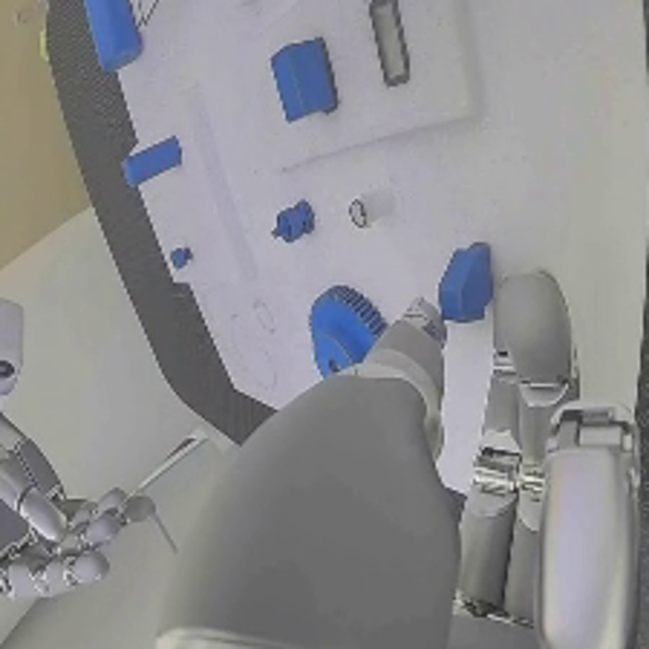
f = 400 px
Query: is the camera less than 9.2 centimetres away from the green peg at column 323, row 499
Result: This image doesn't seem to have a green peg in it.
